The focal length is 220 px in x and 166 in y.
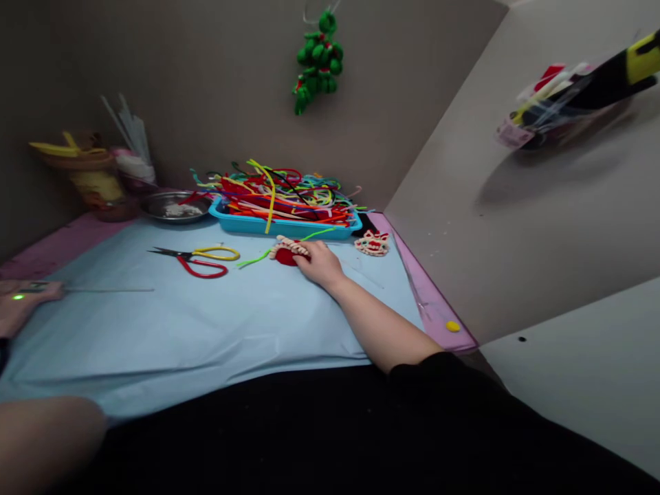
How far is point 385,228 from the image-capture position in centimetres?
69.8

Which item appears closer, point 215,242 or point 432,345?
point 432,345

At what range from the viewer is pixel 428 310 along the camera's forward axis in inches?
17.71

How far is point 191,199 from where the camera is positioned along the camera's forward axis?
547 millimetres

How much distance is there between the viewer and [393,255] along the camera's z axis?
1.923 feet

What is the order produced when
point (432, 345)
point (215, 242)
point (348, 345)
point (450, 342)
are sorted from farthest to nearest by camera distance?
point (215, 242) → point (450, 342) → point (348, 345) → point (432, 345)

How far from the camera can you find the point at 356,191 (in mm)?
645

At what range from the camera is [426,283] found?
1.704 ft

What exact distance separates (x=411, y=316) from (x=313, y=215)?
373 mm

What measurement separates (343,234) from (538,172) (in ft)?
1.300

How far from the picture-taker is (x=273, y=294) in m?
0.379

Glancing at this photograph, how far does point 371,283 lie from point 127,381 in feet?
1.349

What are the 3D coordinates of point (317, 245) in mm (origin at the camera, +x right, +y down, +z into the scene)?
(-24, -4, 420)

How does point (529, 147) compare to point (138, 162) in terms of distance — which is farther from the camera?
point (138, 162)

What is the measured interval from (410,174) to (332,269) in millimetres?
491

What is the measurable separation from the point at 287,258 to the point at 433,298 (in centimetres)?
34.5

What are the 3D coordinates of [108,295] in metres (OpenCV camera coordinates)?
(-0.345, 0.100, 0.338)

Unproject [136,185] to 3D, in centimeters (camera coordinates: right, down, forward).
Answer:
(-48.9, -21.0, 54.9)

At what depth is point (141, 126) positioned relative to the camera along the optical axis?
0.476m

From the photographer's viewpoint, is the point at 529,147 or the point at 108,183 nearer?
the point at 529,147

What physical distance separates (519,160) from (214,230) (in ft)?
2.053

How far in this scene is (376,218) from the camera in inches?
29.31

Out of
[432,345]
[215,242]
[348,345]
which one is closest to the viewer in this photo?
[432,345]
